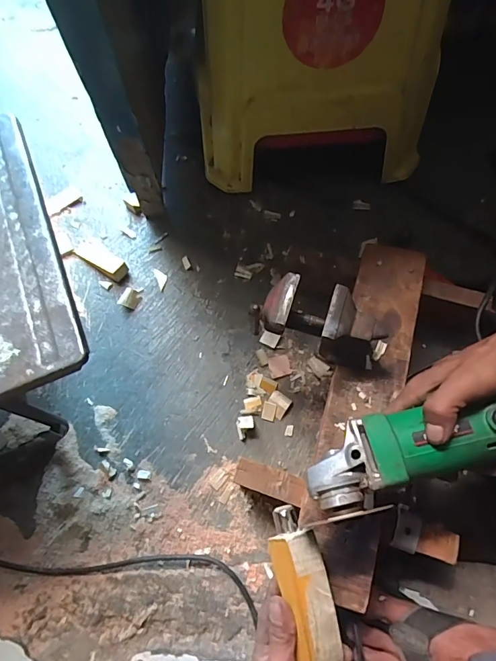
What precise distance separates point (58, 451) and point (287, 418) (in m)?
0.315

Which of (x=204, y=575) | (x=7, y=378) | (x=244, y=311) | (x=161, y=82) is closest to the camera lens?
(x=7, y=378)

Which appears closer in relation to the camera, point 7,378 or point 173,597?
point 7,378

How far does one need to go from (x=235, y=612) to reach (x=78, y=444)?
0.289 meters

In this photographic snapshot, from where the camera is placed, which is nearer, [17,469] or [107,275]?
[17,469]

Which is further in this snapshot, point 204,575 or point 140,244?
point 140,244

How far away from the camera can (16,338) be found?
35.3 centimetres

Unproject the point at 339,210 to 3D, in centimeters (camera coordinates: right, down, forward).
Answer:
(15.5, -20.5, 68.6)

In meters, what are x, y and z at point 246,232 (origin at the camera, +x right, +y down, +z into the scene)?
(-0.003, -0.165, 0.673)

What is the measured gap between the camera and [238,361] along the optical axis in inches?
23.25

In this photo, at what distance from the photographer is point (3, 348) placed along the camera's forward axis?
0.349 metres

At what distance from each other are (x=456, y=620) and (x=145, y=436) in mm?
416

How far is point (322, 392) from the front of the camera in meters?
0.566

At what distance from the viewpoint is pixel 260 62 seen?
51.7 cm

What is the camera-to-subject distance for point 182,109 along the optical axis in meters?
0.795

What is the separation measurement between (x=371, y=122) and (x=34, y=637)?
31.28 inches

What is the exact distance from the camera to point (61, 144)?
75.6 centimetres

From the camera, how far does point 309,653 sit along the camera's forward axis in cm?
34.0

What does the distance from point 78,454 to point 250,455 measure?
0.764 feet

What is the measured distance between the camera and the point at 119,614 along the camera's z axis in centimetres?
47.3

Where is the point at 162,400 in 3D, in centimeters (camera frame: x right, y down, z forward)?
(-12.2, 10.0, 57.1)

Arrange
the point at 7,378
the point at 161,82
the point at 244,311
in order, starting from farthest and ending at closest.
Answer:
1. the point at 161,82
2. the point at 244,311
3. the point at 7,378

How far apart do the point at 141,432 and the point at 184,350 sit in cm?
13.1
